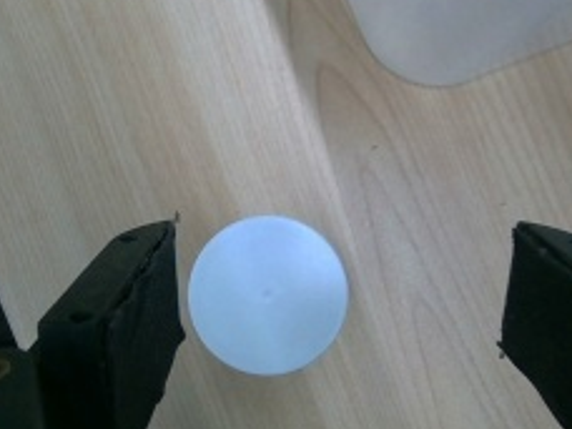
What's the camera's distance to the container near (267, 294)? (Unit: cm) Roughly 13.4 cm from the viewpoint.
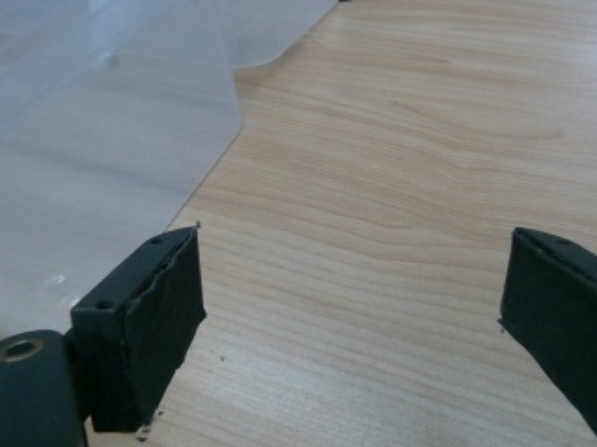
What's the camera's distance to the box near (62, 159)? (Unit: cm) Roughly 24.9 cm from the viewpoint.
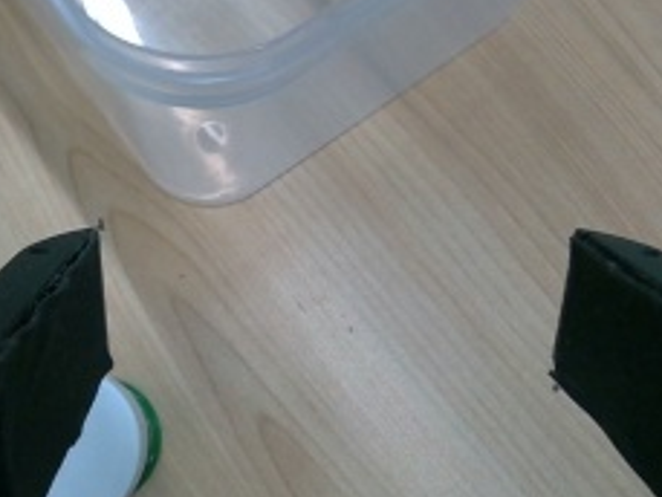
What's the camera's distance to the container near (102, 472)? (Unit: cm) Roughly 14.7 cm from the viewpoint.
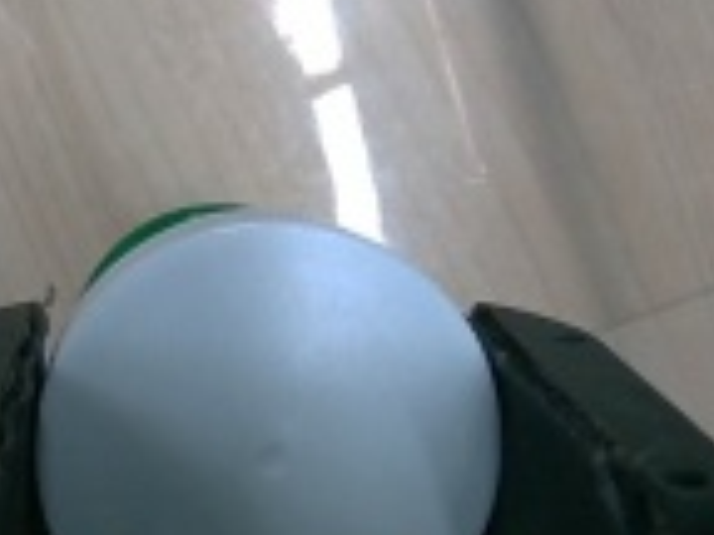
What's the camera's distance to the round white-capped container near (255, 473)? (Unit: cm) Roughly 8.2 cm from the viewpoint.
